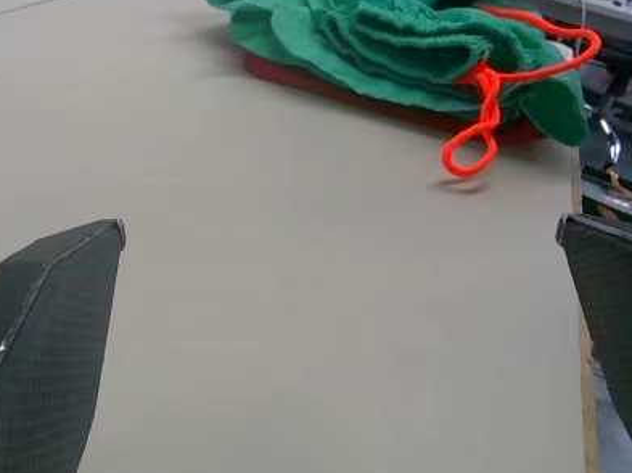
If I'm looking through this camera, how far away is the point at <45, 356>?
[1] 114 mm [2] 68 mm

[2]

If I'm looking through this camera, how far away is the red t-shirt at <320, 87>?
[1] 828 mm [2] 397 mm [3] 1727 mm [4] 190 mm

[2]

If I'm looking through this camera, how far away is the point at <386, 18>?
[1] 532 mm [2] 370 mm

[2]

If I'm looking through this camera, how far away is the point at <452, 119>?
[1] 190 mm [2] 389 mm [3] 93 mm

[2]

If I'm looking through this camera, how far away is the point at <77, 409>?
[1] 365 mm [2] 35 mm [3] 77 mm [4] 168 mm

[3]

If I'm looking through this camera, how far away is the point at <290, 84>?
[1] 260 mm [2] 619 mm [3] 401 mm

[3]

